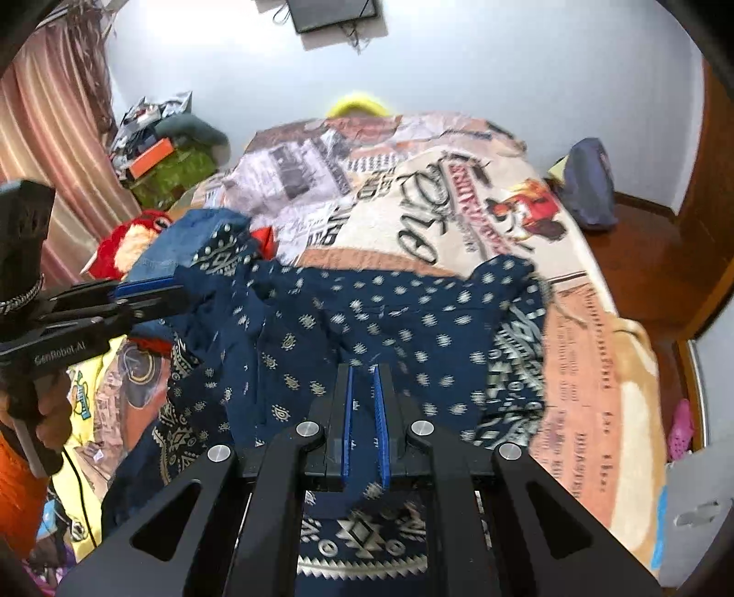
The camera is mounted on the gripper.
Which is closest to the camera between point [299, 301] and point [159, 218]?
Point [299, 301].
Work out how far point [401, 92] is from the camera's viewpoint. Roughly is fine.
42 inches.
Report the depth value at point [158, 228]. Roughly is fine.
25 inches.
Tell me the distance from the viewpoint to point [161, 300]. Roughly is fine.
5 inches.
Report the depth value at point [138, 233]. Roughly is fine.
23 inches.
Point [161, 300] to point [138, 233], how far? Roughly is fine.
27 inches.
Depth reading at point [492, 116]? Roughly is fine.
41 inches.
